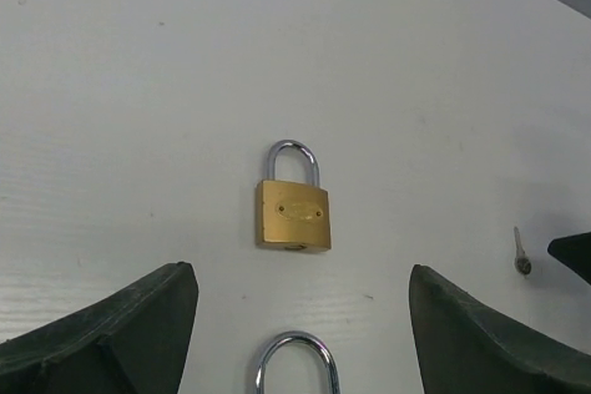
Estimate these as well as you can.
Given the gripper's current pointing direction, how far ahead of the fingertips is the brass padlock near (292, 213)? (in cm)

About 10.9 centimeters, forward only.

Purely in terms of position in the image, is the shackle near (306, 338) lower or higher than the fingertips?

In the image, the shackle near (306, 338) appears lower than the fingertips.

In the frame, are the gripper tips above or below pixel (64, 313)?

The gripper tips appear above pixel (64, 313) in the frame.

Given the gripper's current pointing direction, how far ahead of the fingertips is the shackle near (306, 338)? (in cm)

About 4.4 centimeters, forward only.

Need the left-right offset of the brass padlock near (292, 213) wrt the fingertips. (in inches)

Approximately 0.4 inches to the left.

